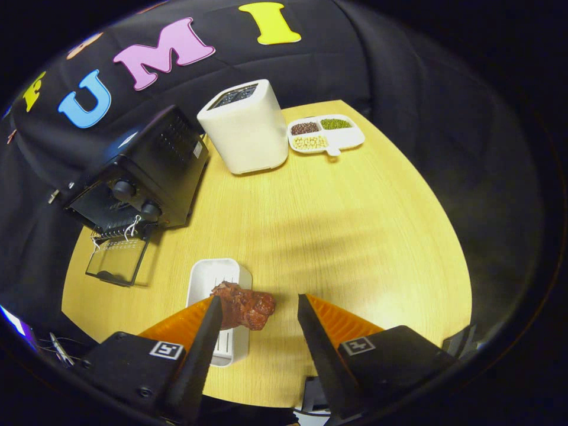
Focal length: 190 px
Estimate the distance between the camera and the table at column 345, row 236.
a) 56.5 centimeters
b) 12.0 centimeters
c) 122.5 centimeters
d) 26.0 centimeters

d) 26.0 centimeters

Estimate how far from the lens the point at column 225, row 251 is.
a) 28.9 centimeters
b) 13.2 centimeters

a) 28.9 centimeters

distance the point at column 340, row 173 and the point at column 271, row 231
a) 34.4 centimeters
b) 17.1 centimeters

b) 17.1 centimeters

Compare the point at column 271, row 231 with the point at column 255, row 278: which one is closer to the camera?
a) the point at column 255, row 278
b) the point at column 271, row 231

a) the point at column 255, row 278

